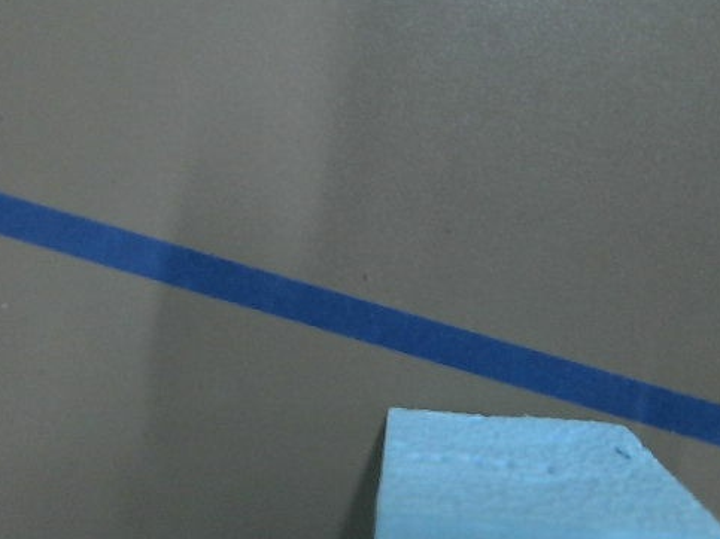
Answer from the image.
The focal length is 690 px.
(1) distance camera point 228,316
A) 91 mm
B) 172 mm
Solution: B) 172 mm
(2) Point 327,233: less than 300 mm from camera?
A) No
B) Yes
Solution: B) Yes
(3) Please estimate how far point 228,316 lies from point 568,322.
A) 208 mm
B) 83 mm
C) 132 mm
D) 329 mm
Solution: B) 83 mm
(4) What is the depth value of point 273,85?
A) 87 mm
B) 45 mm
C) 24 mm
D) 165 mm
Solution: D) 165 mm
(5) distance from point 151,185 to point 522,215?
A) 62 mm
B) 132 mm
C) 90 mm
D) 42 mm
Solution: C) 90 mm
